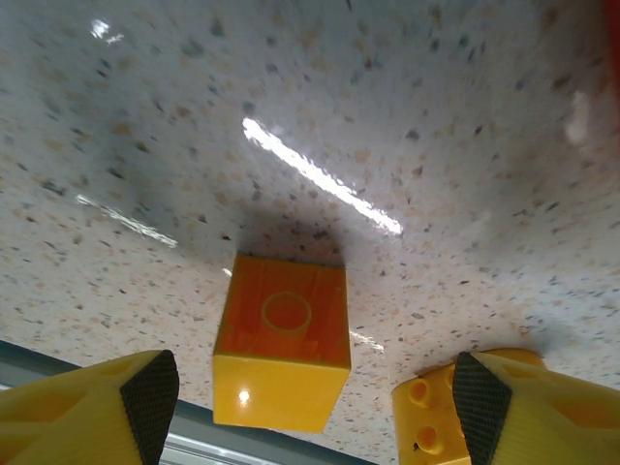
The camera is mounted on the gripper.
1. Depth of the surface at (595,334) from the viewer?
5.0in
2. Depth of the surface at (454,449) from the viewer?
4.8in
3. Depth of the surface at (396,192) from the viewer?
3.6in
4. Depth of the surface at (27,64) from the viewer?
2.9in
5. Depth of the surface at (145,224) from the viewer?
3.9in
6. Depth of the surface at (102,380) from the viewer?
2.8in
